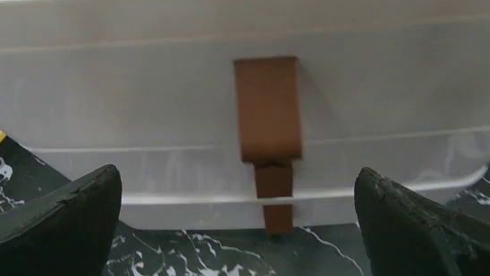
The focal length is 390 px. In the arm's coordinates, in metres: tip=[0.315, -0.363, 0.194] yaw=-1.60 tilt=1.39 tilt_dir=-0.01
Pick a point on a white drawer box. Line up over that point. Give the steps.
White drawer box: at (23, 12)
Where the gripper would land: (257, 261)
Offset right in the image ≈ -0.060 m
Offset up in the image ≈ 0.029 m
Image right, in the arm's axes = (cos(yaw), sin(yaw)) = (cos(-1.60), sin(-1.60)) = (-0.029, -1.000)
Image up, in the arm's axes = (-sin(yaw), cos(yaw)) = (1.000, -0.029)
Move = offset right × image right + offset up × image up = -0.060 × (-0.029, -1.000) + 0.029 × (1.000, -0.029) = (0.031, 0.059) m
Goal = tip + move = (0.315, -0.363) + (0.031, 0.059) = (0.346, -0.304) m
Distance to move = √(0.031² + 0.059²) = 0.067 m
Lined up already (within 0.02 m)? 0.067 ≥ 0.02, so no
